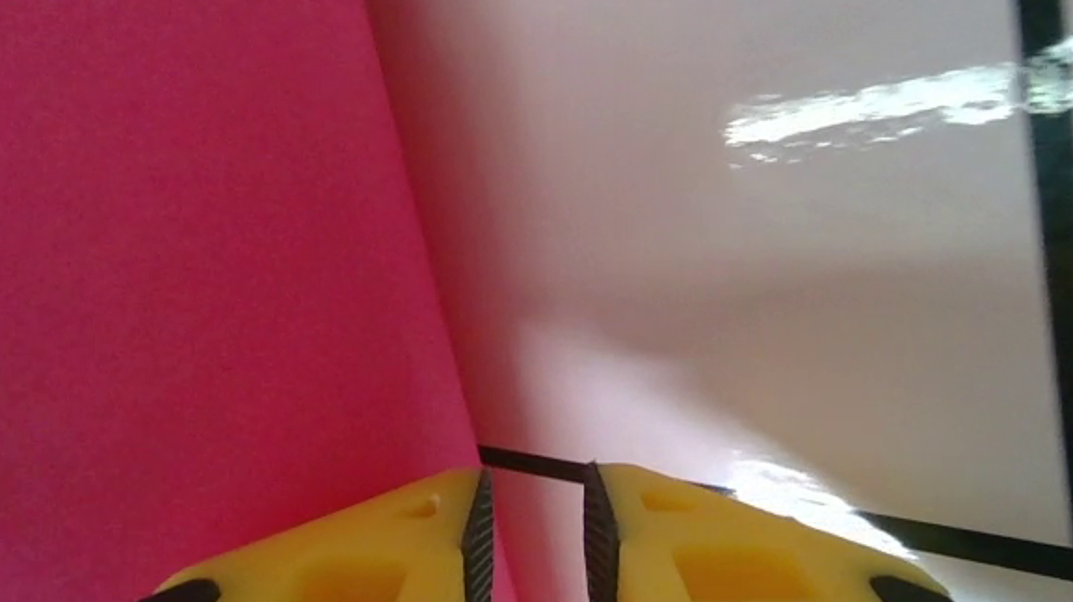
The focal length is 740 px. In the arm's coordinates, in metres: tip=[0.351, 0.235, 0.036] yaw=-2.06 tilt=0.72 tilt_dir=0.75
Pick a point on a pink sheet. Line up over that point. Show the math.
Pink sheet: at (192, 353)
Spot straight below the gripper: (641, 428)
Offset right in the picture ≈ -0.030 m
Offset up in the picture ≈ 0.022 m
Picture right, in the arm's axes = (cos(yaw), sin(yaw)) = (cos(-2.06), sin(-2.06)) = (-0.470, -0.883)
Picture up, in the arm's axes = (-sin(yaw), cos(yaw)) = (0.883, -0.470)
Move = offset right * picture right + offset up * picture up = -0.030 * (-0.470, -0.883) + 0.022 * (0.883, -0.470) = (0.034, 0.016) m
New position = tip + move = (0.351, 0.235) + (0.034, 0.016) = (0.385, 0.251) m
Distance to move = sqrt(0.034^2 + 0.016^2) = 0.038 m
Lined up before the move (within 0.02 m)? 0.038 >= 0.02, so no
